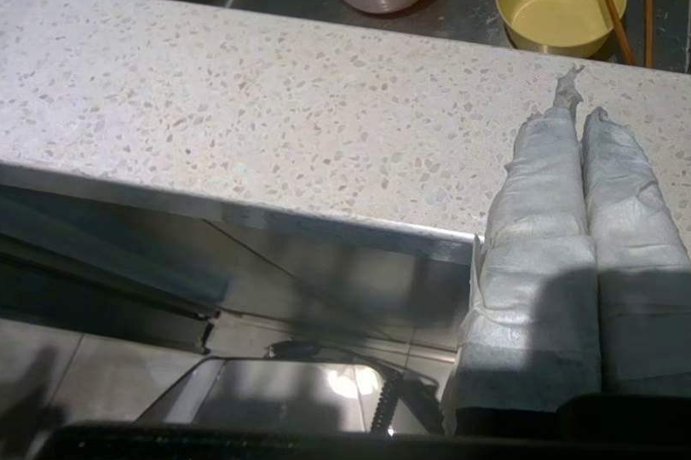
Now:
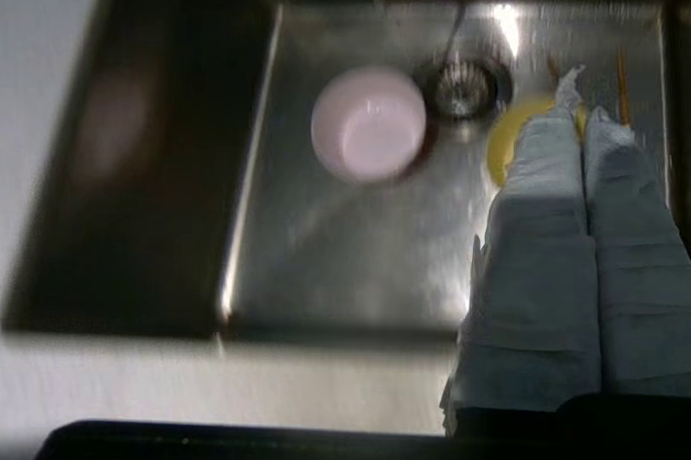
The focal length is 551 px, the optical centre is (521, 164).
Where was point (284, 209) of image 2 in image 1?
hidden
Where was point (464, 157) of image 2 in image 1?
[471, 4]
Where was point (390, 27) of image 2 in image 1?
out of view
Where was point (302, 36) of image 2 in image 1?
out of view
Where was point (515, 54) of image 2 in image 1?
out of view
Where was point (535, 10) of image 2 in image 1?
out of view
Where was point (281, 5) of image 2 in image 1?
out of view
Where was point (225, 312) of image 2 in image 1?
hidden
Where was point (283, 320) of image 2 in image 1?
hidden
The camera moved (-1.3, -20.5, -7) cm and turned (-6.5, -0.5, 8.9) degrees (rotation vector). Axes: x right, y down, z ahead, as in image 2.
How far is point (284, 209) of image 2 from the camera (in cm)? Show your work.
Match in image 1: hidden, so can't triangulate
Estimated depth ≈ 59.6 cm
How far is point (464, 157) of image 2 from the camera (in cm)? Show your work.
Match in image 1: (471, 4)
Lens distortion: small
Without the rotation = (471, 4) rotated by (6.5, 0.5, -8.9) degrees = (444, -56)
Disparity in y = -56 − 157 = -213 px
Pixels from centre = -56 − 164 = -220 px
Depth = (focal length × move down − pixels from centre × move ahead) ÷ disparity = (551 × (-20.5) − (-220) × (-7)) ÷ (-213) = (-11295.5 − 1540) ÷ (-213) = -12835.5 ÷ (-213) = 60.3 cm
